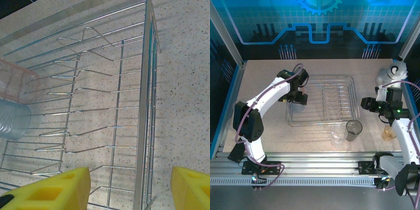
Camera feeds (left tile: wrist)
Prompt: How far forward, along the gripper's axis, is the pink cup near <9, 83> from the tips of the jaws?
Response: about 0.287 meters

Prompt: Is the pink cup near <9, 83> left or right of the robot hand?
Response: left

